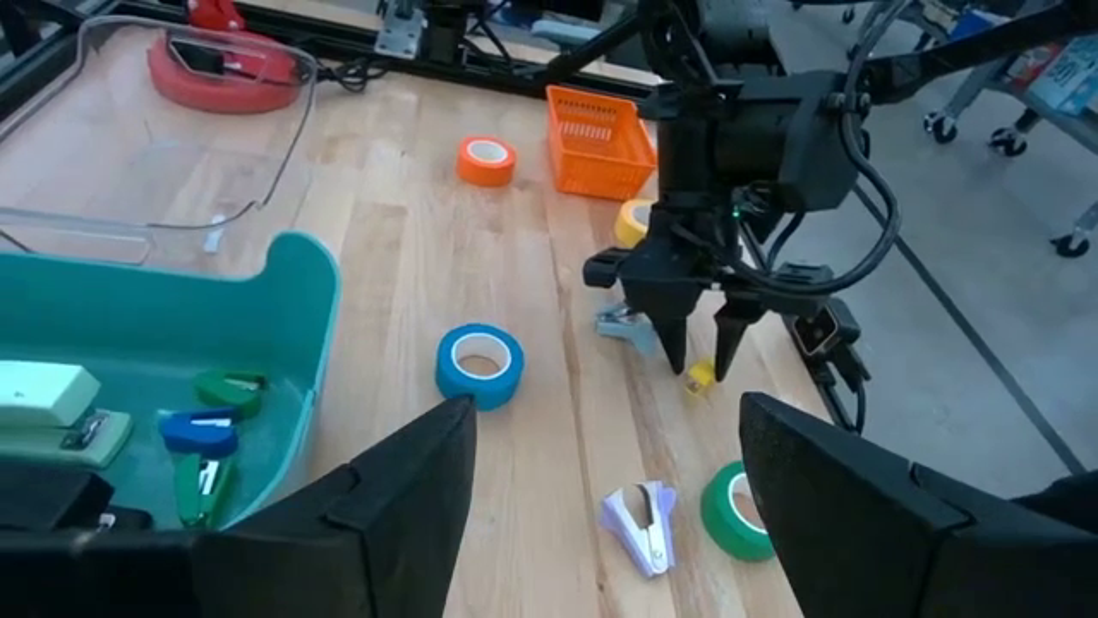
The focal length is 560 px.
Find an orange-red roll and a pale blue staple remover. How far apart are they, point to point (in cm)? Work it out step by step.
Orange-red roll: pixel (486, 162), depth ≈ 56.8 cm
Pale blue staple remover: pixel (627, 327), depth ≈ 46.1 cm
Gap in the image plane ≈ 21.0 cm
Depth gap = 56.8 − 46.1 = 10.7 cm
Distance = √(gap in the image plane² + depth gap²) = √(21.0² + 10.7²) = 23.6 cm
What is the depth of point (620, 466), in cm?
38.4
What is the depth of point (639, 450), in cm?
39.7
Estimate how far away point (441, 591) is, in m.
0.085
